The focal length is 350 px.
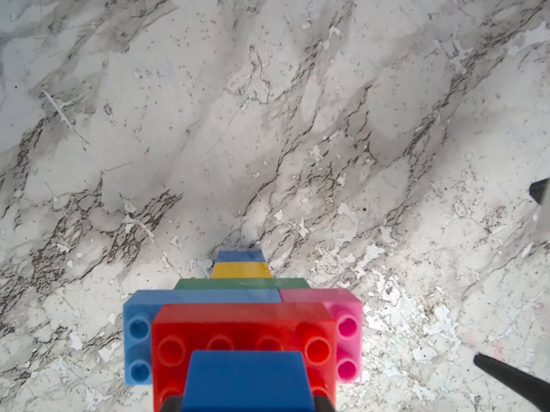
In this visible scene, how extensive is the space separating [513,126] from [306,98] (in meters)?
0.151

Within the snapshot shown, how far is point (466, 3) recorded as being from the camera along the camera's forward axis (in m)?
0.264

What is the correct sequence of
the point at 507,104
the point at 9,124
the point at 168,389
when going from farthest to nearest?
1. the point at 507,104
2. the point at 9,124
3. the point at 168,389

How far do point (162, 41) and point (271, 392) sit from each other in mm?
232

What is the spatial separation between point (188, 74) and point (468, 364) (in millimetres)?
288

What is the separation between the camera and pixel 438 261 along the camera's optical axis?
271 mm

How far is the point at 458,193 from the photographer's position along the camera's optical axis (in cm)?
27.0

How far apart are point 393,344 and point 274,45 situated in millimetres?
222

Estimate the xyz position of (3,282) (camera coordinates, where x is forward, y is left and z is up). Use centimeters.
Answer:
(23.2, 19.7, -5.2)

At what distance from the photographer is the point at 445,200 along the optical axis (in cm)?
26.9

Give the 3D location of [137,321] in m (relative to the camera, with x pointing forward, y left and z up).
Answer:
(0.112, 0.046, -0.036)

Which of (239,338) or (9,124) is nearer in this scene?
(239,338)

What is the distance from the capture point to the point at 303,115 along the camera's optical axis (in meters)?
0.253

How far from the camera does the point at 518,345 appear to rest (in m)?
0.283

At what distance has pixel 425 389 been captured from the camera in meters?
0.275

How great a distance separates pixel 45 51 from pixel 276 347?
0.814ft

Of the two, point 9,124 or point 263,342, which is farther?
point 9,124

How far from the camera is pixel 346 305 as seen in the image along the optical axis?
0.120 metres

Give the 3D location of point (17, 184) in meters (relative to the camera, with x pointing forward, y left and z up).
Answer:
(0.230, 0.184, 0.014)

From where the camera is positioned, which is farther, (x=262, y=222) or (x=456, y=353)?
(x=456, y=353)

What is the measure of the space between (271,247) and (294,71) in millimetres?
118

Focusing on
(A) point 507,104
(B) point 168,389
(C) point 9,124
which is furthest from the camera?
(A) point 507,104

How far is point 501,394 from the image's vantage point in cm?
28.3
